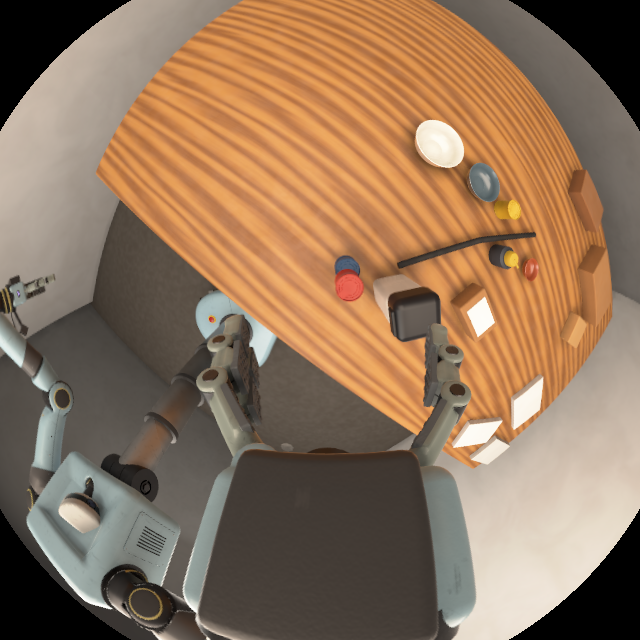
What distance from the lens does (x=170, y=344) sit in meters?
1.503

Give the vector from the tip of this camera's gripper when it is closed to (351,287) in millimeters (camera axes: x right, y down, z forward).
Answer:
(45, -72, 257)

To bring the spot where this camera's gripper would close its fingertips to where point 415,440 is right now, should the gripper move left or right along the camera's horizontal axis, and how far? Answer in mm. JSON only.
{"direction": "right", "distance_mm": 22}

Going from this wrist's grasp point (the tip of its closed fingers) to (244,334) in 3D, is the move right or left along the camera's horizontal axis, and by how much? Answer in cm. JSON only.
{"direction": "left", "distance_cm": 5.6}

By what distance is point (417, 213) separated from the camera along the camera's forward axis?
44.3 cm

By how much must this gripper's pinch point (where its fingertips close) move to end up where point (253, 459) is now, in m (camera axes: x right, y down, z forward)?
(-0.023, 0.011, -0.113)

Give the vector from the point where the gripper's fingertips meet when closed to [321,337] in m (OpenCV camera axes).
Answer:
(-0.008, 0.032, 0.429)

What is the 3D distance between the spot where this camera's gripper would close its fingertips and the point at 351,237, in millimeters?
389

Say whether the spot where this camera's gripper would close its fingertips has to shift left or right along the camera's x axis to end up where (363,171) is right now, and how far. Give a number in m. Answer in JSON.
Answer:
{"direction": "right", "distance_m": 0.084}

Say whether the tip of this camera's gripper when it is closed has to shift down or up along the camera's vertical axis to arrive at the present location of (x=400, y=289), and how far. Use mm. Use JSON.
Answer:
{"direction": "up", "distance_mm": 69}

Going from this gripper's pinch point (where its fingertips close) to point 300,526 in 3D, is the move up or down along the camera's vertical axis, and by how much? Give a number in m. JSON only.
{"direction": "down", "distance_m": 0.015}

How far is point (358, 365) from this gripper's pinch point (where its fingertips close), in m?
0.481

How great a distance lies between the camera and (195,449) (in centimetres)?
142.7

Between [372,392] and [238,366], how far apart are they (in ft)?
2.006

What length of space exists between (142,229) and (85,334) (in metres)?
1.140

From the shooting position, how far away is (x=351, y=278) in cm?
39.6

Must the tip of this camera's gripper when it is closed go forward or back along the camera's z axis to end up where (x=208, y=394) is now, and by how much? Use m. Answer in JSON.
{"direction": "back", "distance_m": 0.062}

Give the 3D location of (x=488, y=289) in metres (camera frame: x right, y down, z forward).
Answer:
(0.471, -0.085, 0.499)

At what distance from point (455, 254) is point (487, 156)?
307 millimetres

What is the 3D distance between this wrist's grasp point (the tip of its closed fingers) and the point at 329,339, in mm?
432
